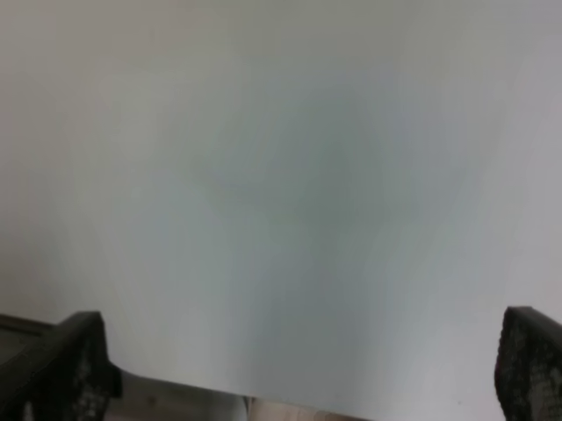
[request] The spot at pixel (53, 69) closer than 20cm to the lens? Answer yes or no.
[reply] no
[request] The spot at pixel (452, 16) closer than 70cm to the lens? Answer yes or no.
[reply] yes
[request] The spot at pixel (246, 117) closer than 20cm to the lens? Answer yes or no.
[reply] no
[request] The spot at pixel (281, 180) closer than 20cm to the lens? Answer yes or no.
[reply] no
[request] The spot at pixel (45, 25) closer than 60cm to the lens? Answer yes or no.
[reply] yes
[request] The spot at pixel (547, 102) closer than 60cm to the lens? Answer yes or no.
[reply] yes
